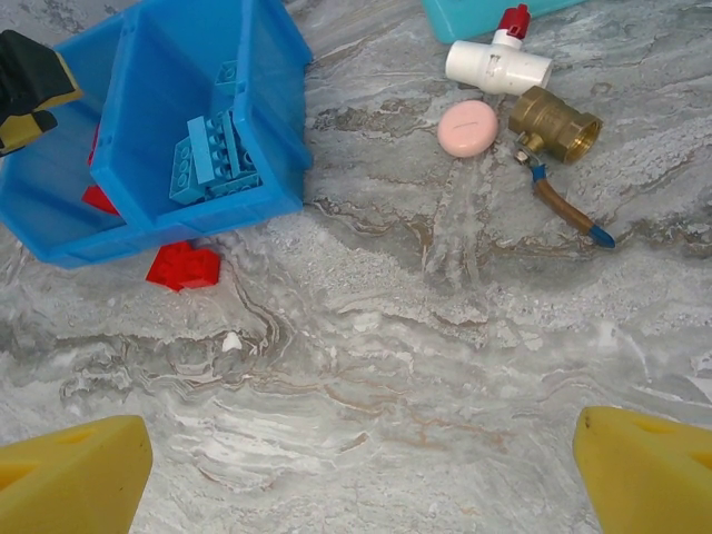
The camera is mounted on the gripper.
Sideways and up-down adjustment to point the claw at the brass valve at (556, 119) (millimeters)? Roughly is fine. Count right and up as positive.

[142, 36]

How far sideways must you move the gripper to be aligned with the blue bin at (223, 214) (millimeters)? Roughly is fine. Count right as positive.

-119

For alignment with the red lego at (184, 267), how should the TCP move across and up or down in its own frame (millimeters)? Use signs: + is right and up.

[-169, -108]

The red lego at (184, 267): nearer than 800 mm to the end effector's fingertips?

Yes.

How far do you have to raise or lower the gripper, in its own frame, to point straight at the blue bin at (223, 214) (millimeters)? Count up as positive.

-49

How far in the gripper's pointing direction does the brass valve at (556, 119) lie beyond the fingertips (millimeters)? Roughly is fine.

254

